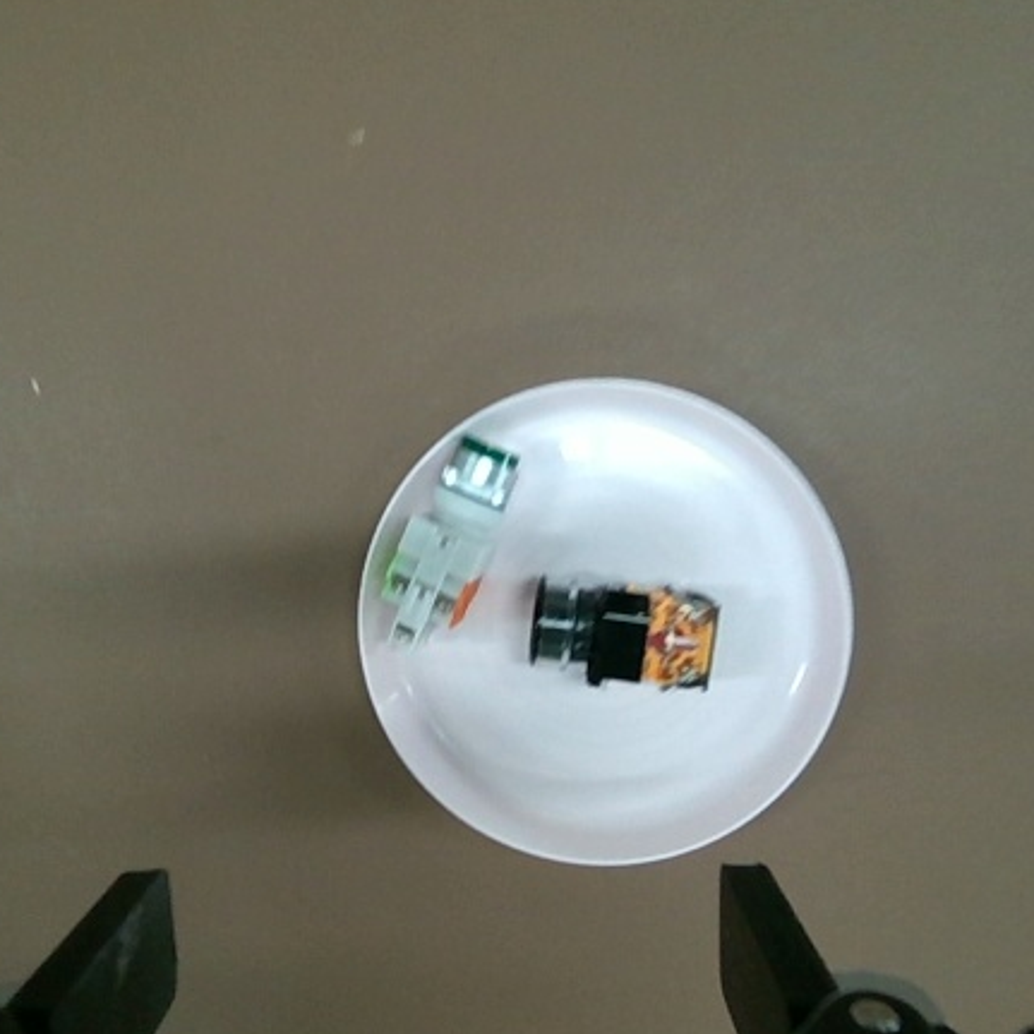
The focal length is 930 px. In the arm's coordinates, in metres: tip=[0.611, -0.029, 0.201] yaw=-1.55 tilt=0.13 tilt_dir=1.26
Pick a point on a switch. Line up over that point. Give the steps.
Switch: pixel (627, 636)
Where the gripper would land: (533, 669)
Offset right in the picture ~ 0.034 m
Offset up in the picture ~ 0.014 m
Picture right, in the arm's axes = (cos(yaw), sin(yaw)) = (cos(-1.55), sin(-1.55)) = (0.021, -1.000)
Picture up, in the arm's axes = (-sin(yaw), cos(yaw)) = (1.000, 0.021)
Move = offset right * picture right + offset up * picture up = 0.034 * (0.021, -1.000) + 0.014 * (1.000, 0.021) = (0.015, -0.034) m
New position = tip + move = (0.611, -0.029) + (0.015, -0.034) = (0.626, -0.063) m
Length of the move = sqrt(0.015**2 + (-0.034)**2) = 0.037 m
Lined up to begin with (within 0.02 m)? 0.037 >= 0.02, so no
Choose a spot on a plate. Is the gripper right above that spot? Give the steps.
Plate: pixel (768, 708)
Where the gripper would land: (533, 669)
Offset right in the picture ~ 0.089 m
Offset up in the picture ~ -0.018 m
Picture right, in the arm's axes = (cos(yaw), sin(yaw)) = (cos(-1.55), sin(-1.55)) = (0.021, -1.000)
Picture up, in the arm's axes = (-sin(yaw), cos(yaw)) = (1.000, 0.021)
Move = offset right * picture right + offset up * picture up = 0.089 * (0.021, -1.000) + (-0.018) * (1.000, 0.021) = (-0.016, -0.089) m
New position = tip + move = (0.611, -0.029) + (-0.016, -0.089) = (0.595, -0.118) m
Length of the move = sqrt((-0.016)**2 + (-0.089)**2) = 0.090 m
Lined up (within 0.02 m)? 0.090 >= 0.02, so no
